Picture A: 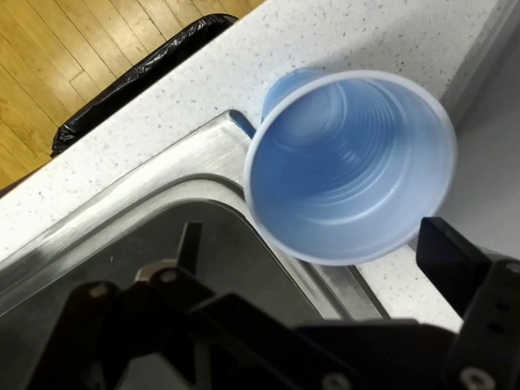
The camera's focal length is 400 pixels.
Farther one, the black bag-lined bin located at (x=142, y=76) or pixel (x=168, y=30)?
Probably pixel (x=168, y=30).

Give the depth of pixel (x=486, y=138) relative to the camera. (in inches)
It's roughly 11.8 inches from the lens.

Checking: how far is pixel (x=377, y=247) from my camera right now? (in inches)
Around 8.4 inches.

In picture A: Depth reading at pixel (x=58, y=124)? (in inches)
45.0 inches from the camera.

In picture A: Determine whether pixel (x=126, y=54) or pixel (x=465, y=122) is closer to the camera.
Pixel (x=465, y=122) is closer.

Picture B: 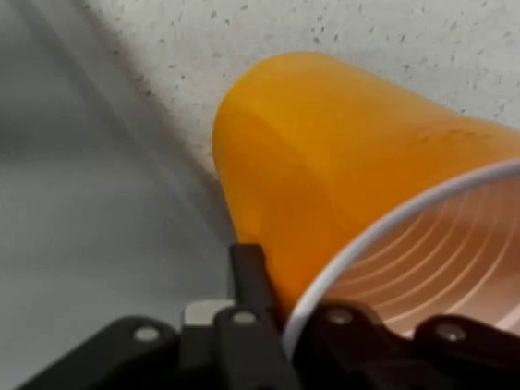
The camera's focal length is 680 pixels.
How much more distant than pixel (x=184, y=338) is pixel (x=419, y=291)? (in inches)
Depth difference is 3.3 inches.

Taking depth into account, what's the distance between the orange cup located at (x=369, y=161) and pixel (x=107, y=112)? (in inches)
roughly 5.8 inches

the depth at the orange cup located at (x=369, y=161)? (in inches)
I'd estimate 5.7 inches.

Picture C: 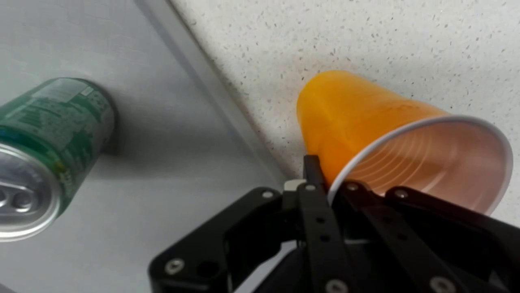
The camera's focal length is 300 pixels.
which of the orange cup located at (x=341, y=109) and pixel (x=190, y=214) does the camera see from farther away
That's pixel (x=190, y=214).

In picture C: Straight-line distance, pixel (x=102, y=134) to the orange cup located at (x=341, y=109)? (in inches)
roughly 6.1 inches

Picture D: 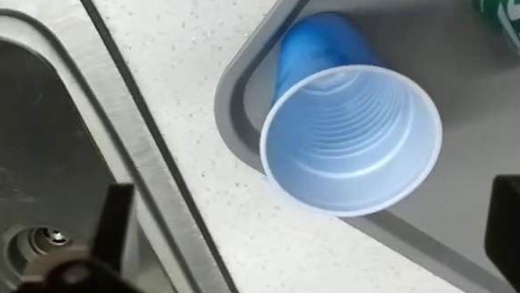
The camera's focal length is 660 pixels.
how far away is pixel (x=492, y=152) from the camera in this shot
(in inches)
19.2 inches, roughly.

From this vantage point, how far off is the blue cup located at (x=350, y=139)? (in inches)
Maybe 16.1 inches.

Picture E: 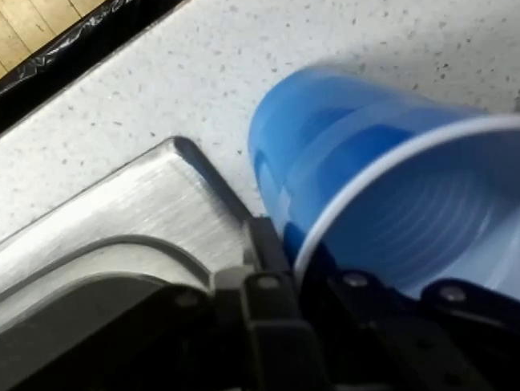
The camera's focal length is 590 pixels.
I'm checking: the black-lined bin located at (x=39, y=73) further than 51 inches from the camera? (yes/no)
No.

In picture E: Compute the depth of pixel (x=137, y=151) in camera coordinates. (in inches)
Approximately 10.4 inches.

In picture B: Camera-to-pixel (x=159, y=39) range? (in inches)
The camera is 10.4 inches from pixel (x=159, y=39).

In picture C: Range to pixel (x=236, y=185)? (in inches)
About 10.8 inches.

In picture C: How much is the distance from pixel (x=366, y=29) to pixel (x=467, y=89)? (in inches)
I get 4.5 inches.

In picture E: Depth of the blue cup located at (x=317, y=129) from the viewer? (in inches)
It's about 7.2 inches away.

